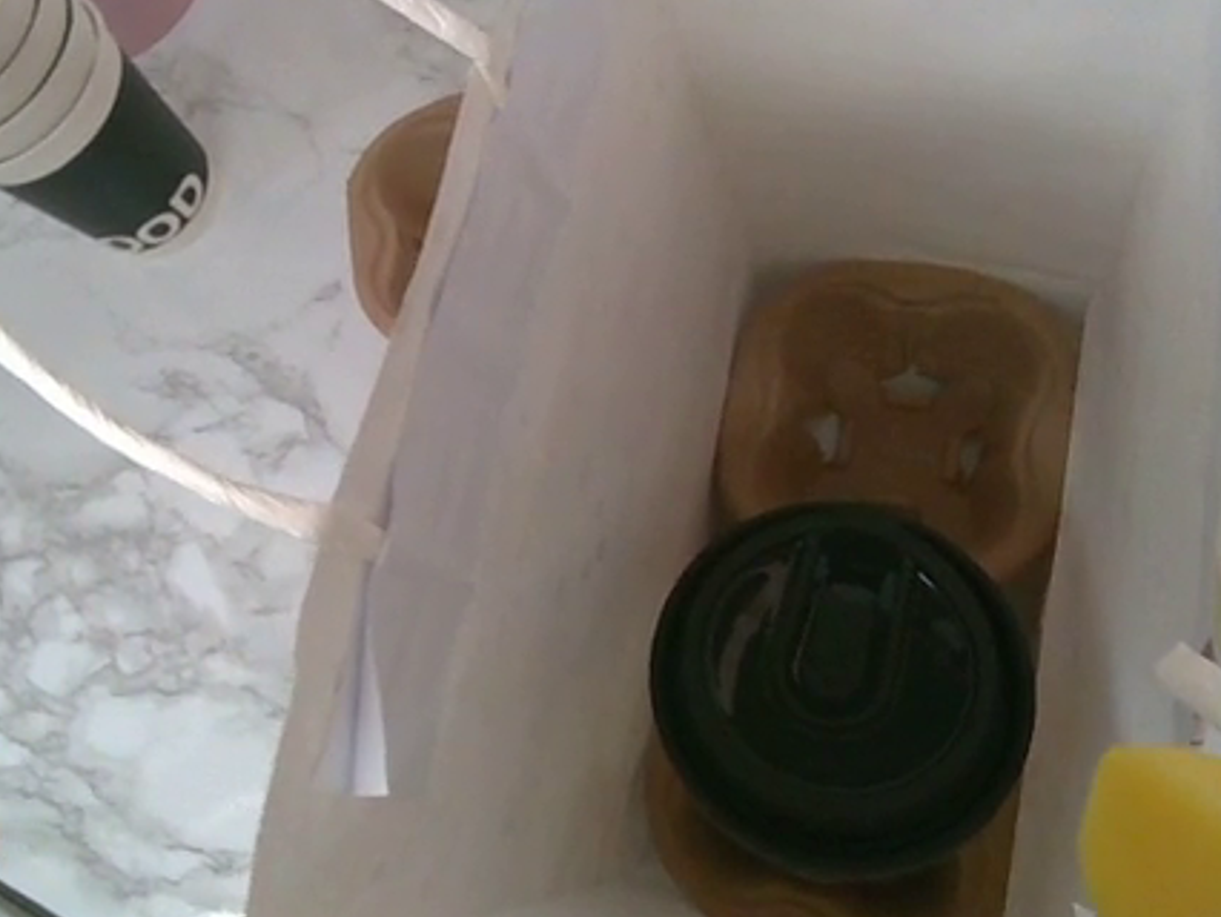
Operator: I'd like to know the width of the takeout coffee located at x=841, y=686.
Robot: around 8.6 centimeters
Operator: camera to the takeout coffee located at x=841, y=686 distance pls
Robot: around 25.3 centimeters
